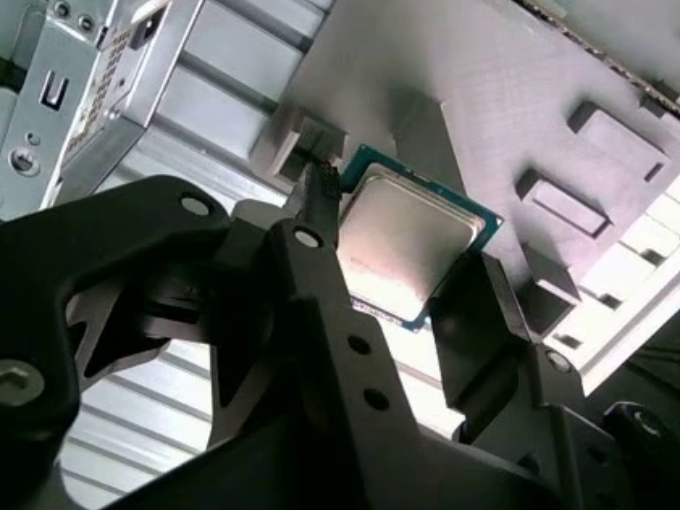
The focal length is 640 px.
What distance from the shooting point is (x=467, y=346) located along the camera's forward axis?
5.43 inches

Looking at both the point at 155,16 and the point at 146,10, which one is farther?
the point at 155,16

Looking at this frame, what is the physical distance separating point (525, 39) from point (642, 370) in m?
1.290

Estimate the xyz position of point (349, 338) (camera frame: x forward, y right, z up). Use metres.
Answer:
(0.091, 0.001, -0.012)

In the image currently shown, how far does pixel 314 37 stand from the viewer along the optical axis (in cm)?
34.5

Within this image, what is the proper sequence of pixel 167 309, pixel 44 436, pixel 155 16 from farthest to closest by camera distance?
pixel 155 16
pixel 167 309
pixel 44 436

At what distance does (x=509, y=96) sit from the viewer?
0.351 metres

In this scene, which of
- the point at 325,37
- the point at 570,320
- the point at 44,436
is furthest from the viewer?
the point at 570,320

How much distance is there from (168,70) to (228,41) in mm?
36

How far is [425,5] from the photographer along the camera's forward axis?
32.9 centimetres

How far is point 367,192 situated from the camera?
14.1 cm

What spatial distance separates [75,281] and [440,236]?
8.5 centimetres

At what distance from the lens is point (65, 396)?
68 millimetres

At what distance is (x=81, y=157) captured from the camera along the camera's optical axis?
11.79 inches

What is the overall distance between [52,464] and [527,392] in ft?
0.256

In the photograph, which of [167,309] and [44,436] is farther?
[167,309]

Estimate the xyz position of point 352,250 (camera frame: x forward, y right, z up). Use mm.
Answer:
(148, 3, 1)

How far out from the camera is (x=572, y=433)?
96mm

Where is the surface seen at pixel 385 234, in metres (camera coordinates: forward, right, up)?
(0.146, 0.010, 0.004)

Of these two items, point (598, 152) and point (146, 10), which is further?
point (598, 152)

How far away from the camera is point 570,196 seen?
1.219ft

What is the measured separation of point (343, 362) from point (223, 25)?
0.297 metres

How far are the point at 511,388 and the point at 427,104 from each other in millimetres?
257
